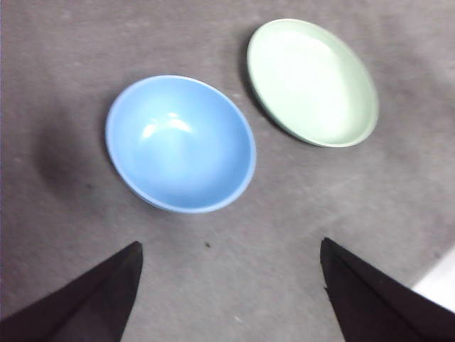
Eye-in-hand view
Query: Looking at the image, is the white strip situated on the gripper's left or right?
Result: Right
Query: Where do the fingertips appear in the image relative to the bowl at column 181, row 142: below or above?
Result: Below
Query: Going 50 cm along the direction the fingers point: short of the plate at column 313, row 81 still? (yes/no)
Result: No
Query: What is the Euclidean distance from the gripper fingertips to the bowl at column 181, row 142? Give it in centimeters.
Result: About 23.2 cm
